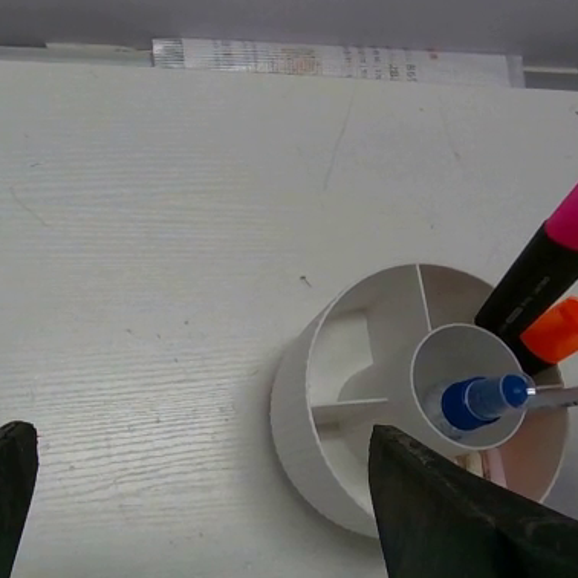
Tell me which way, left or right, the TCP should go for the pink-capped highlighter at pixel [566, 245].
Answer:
Right
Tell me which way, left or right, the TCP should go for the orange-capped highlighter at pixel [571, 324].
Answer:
Right
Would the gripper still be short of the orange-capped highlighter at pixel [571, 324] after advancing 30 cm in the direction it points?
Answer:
Nope
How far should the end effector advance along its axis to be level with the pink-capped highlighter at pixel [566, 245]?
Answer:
0.112 m
